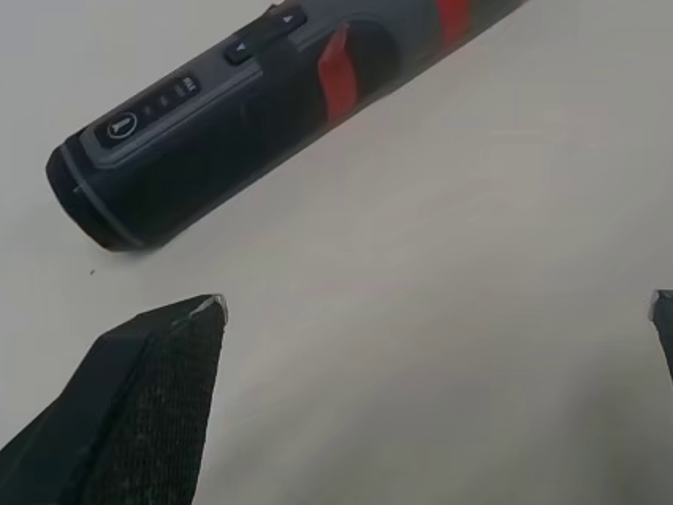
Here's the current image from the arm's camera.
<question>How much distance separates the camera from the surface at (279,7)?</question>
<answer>0.172 metres.</answer>
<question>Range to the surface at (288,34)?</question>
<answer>0.166 metres.</answer>
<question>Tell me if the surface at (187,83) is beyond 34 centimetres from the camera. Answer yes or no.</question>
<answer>No.</answer>
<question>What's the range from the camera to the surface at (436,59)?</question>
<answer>0.183 metres.</answer>
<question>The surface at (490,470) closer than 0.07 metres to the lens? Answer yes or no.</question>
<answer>No.</answer>
